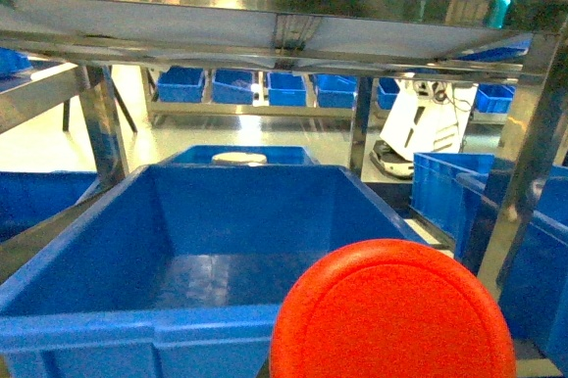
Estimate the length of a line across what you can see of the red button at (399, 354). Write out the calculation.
Real size ≈ 4.0 cm
Edges: (270, 354), (514, 354)
Size in pixels = 514 - 270 = 244 px
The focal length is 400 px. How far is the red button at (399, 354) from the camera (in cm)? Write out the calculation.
Distance from the camera = focal length × real size / size in pixels = 400 × 4.0 / 244 = 6.6 cm
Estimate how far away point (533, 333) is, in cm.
52.4
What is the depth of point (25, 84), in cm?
69.6
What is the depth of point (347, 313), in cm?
6.3
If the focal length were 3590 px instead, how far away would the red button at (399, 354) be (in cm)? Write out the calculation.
Distance from the camera = focal length × real size / size in pixels = 3590 × 4.0 / 244 = 58.9 cm
